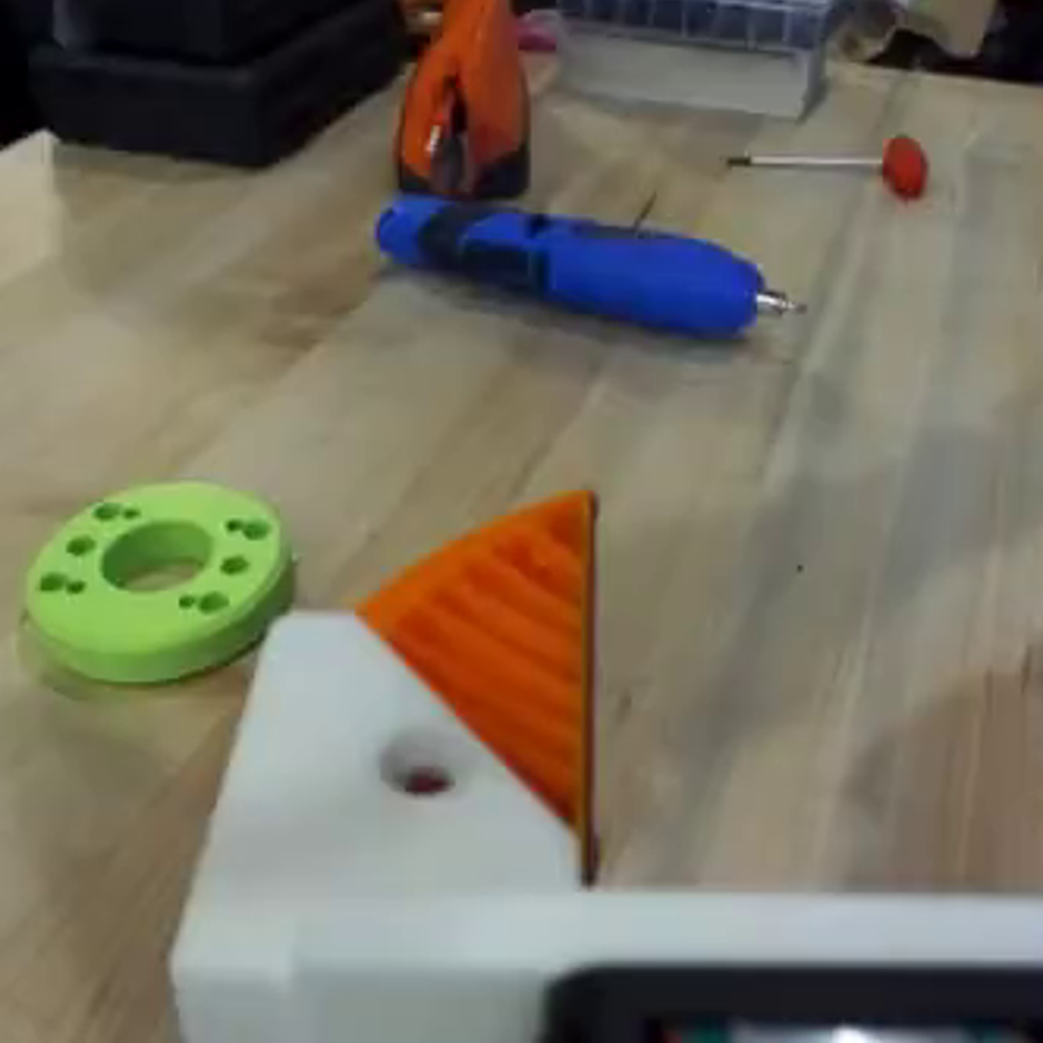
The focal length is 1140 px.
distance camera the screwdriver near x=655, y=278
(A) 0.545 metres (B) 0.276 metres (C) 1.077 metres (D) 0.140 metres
A
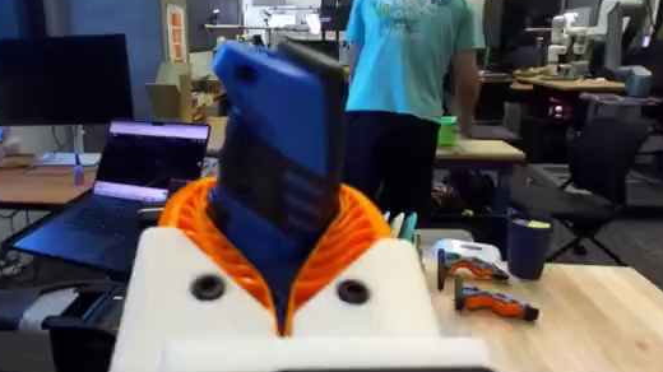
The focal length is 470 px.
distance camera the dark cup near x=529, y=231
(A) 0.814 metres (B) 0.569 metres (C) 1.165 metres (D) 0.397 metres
A
